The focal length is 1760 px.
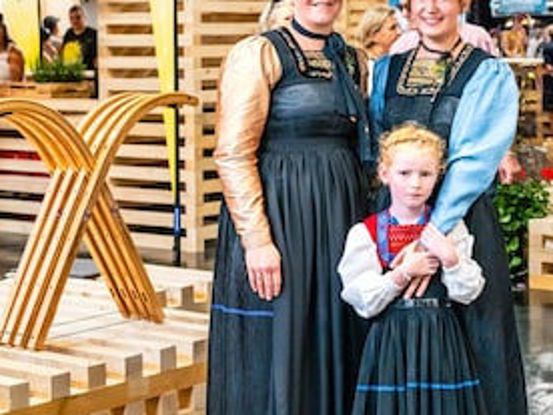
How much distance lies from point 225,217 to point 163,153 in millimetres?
6912

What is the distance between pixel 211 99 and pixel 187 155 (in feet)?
1.44

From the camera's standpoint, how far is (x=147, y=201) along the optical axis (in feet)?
38.7

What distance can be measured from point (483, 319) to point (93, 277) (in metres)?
3.90

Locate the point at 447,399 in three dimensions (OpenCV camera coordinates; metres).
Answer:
(0.43, 0.48, 4.36)

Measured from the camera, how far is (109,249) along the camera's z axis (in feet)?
20.4

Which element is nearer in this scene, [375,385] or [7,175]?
[375,385]

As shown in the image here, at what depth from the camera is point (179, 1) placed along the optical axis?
37.8ft

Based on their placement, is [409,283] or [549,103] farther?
[549,103]

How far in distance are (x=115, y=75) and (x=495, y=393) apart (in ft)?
25.8

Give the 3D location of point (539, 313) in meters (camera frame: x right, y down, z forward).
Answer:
(1.32, 0.53, 8.79)

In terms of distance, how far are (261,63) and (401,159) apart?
475 millimetres

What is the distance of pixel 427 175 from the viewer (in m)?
4.39

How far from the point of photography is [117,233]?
619 cm

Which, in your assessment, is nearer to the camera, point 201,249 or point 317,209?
point 317,209

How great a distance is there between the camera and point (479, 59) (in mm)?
4610

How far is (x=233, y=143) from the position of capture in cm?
455

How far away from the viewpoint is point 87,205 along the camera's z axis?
5918 millimetres

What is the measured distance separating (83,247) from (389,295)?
208 inches

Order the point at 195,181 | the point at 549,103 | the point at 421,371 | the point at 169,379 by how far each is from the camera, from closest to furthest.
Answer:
the point at 421,371 < the point at 169,379 < the point at 195,181 < the point at 549,103

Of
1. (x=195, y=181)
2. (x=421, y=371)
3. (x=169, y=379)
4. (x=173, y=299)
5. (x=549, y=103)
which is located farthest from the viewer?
(x=549, y=103)

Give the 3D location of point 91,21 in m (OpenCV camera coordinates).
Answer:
(-2.70, -2.71, 25.83)

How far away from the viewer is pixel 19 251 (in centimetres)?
1163
